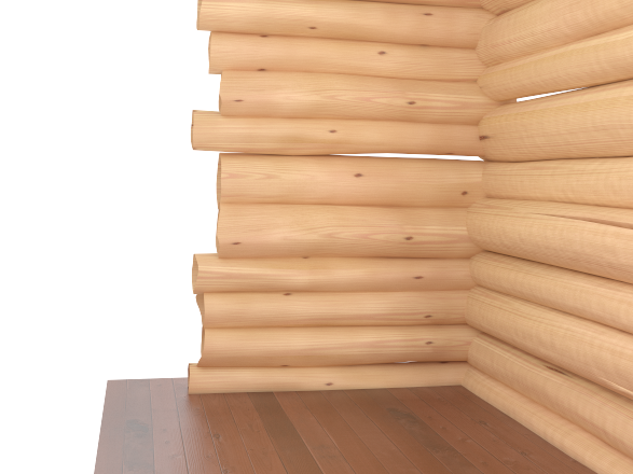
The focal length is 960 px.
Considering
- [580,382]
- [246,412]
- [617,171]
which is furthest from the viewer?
[246,412]

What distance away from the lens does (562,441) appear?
628cm

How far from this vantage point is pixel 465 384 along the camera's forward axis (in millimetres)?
8217

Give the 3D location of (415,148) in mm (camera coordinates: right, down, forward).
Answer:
(853, -765, 8170)

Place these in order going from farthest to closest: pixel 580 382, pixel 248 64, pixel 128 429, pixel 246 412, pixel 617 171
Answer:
pixel 248 64, pixel 246 412, pixel 128 429, pixel 580 382, pixel 617 171

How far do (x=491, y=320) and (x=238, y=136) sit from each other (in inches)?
100.0

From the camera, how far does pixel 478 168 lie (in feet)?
27.2

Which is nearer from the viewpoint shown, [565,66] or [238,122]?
[565,66]

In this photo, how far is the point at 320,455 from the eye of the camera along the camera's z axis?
6.21 meters

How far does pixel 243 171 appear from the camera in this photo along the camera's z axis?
7.90 metres

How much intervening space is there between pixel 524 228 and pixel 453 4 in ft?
7.63

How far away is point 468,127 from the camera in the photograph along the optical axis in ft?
27.0

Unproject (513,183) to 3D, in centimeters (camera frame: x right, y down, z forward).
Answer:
(158, -43, 754)

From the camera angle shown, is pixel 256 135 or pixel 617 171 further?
pixel 256 135

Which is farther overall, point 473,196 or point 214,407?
point 473,196

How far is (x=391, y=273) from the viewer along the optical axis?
8133 millimetres

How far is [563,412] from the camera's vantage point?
643 cm

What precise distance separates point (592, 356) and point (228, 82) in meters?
3.67

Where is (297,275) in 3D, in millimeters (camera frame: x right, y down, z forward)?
(-157, 316, 7984)

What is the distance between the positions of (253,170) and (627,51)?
3380mm

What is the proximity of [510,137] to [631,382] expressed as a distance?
267 centimetres

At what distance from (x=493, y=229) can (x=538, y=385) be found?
132 cm

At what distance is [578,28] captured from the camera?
246 inches
